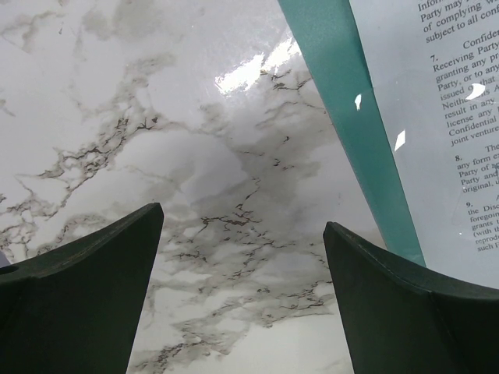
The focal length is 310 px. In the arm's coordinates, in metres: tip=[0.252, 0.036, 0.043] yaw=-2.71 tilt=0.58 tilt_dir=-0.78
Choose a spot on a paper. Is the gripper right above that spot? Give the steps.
Paper: pixel (432, 50)
Where the gripper would land: (253, 205)
Offset right in the picture ≈ 0.082 m
Offset up in the picture ≈ 0.081 m
Picture right, in the arm's axes = (cos(yaw), sin(yaw)) = (cos(-2.71), sin(-2.71)) = (-0.908, -0.418)
Picture up, in the arm's axes = (-sin(yaw), cos(yaw)) = (0.418, -0.908)
Move = offset right × picture right + offset up × picture up = 0.082 × (-0.908, -0.418) + 0.081 × (0.418, -0.908) = (-0.041, -0.108) m
Goal = tip + move = (0.252, 0.036) + (-0.041, -0.108) = (0.211, -0.072) m
Length of the move = √((-0.041)² + (-0.108)²) = 0.116 m
Lined up (within 0.02 m)? 0.116 ≥ 0.02, so no
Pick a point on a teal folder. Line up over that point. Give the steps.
Teal folder: pixel (323, 26)
Where the gripper would land: (253, 205)
Offset right in the picture ≈ 0.034 m
Offset up in the picture ≈ 0.092 m
Picture right, in the arm's axes = (cos(yaw), sin(yaw)) = (cos(-2.71), sin(-2.71)) = (-0.908, -0.418)
Picture up, in the arm's axes = (-sin(yaw), cos(yaw)) = (0.418, -0.908)
Move = offset right × picture right + offset up × picture up = 0.034 × (-0.908, -0.418) + 0.092 × (0.418, -0.908) = (0.008, -0.098) m
Goal = tip + move = (0.252, 0.036) + (0.008, -0.098) = (0.260, -0.062) m
Length of the move = √(0.008² + (-0.098)²) = 0.098 m
Lined up before moving (within 0.02 m)? 0.098 ≥ 0.02, so no
